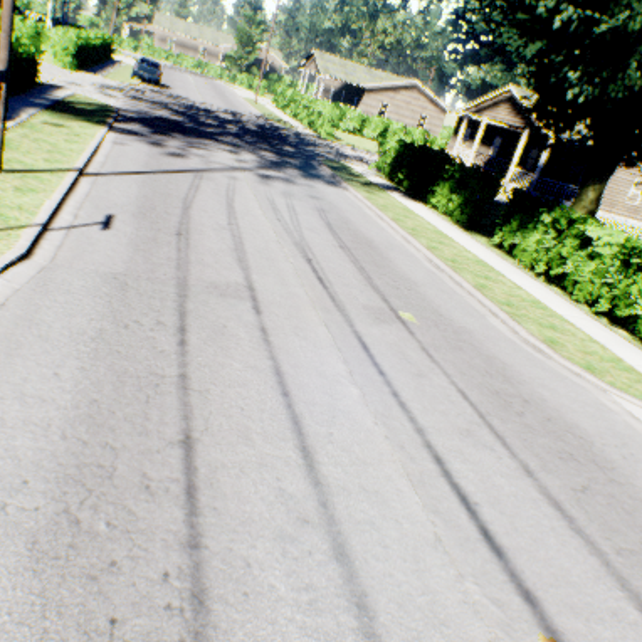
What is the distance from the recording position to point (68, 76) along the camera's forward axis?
2837 cm

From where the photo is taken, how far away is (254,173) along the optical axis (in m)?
18.1

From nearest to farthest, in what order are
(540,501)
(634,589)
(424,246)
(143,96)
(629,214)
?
(634,589) < (540,501) < (424,246) < (143,96) < (629,214)

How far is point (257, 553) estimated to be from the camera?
14.1 ft

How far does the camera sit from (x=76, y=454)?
183 inches

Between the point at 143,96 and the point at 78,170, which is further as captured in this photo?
the point at 143,96

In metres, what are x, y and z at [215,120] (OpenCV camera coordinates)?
(-5.85, -11.29, 29.13)

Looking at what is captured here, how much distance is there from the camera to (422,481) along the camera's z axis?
567cm

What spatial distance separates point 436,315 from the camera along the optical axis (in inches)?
409

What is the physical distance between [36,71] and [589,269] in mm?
21862

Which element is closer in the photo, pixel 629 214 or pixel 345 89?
pixel 629 214

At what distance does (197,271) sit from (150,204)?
3.60 meters

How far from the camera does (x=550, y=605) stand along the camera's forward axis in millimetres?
4670

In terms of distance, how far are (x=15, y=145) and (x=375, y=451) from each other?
38.3ft

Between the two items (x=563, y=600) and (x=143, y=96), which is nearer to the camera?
(x=563, y=600)

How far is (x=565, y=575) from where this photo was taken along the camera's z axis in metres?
5.03

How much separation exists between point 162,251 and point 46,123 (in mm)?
9478

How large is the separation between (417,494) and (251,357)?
8.76ft

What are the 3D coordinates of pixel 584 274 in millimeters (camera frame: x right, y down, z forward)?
(6875, -1268, 13954)

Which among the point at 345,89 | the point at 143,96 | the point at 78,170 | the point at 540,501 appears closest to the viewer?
the point at 540,501

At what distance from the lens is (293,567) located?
4.27m

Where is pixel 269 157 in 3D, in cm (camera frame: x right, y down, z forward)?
(-219, -709, 2247)

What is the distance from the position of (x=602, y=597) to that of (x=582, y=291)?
10.6m
